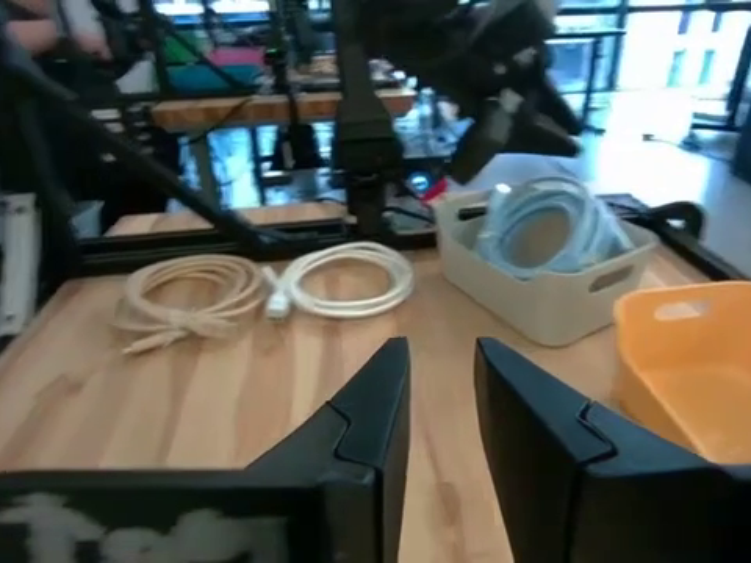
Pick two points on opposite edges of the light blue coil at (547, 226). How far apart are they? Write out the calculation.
True span ≈ 13.7 cm
Edges: (477, 236), (615, 217)
Span in pixels = √((615 - 477)² + (236 - 217)²) = 139 px
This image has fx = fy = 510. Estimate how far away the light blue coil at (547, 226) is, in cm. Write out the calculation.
Depth = focal length · true span / span in pixels = 510 · 13.7 / 139 = 50.3 cm
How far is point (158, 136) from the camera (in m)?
1.61
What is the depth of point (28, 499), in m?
0.03
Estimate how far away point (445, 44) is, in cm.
37.8
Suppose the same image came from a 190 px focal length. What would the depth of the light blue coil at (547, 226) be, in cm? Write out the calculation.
Depth = focal length · true span / span in pixels = 190 · 13.7 / 139 = 18.7 cm
